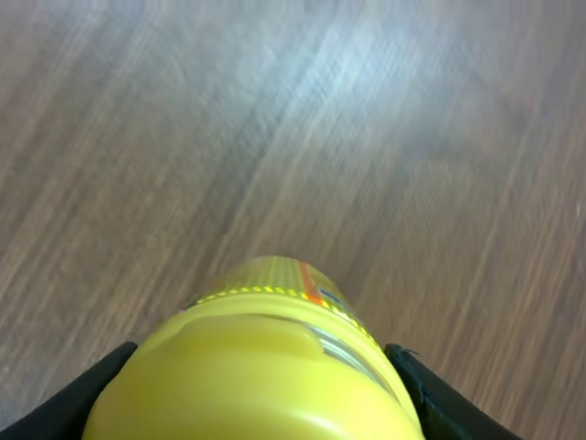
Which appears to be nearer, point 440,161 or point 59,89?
point 59,89

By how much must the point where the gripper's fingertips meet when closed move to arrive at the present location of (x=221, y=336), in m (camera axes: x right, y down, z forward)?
(-0.004, -0.015, -0.028)

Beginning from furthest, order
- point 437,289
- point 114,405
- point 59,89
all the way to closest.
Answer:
1. point 437,289
2. point 59,89
3. point 114,405

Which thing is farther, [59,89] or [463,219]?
[463,219]

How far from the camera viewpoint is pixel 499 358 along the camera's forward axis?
0.606 feet

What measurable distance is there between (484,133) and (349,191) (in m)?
0.072

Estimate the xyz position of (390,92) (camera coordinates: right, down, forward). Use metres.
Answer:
(0.041, -0.055, 0.174)

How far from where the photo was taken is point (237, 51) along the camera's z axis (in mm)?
156

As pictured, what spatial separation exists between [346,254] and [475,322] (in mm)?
69

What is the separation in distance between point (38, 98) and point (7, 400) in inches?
4.19

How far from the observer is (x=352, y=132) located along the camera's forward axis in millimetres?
168

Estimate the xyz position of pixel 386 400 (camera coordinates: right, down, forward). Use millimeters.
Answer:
(16, 30, 68)

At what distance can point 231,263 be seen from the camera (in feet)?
0.498

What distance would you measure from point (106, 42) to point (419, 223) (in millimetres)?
145

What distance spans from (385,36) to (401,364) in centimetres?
14.4

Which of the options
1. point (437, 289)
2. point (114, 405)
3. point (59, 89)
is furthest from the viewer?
point (437, 289)

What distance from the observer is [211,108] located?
0.152 m

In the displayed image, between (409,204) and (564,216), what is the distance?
3.25 inches

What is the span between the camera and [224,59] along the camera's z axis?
0.154 metres

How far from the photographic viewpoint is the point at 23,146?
13.3cm

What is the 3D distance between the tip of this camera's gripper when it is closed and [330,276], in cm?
7.3

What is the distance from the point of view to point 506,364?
185 mm

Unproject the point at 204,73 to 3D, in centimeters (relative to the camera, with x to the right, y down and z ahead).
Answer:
(-3.5, -5.7, 15.2)

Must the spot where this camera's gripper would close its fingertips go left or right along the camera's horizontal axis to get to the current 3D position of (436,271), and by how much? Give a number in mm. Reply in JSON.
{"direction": "right", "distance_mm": 70}

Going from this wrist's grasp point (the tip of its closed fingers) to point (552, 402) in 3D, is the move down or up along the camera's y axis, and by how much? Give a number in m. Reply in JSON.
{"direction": "down", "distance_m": 0.050}

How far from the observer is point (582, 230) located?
7.89 inches

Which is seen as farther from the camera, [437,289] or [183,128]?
[437,289]
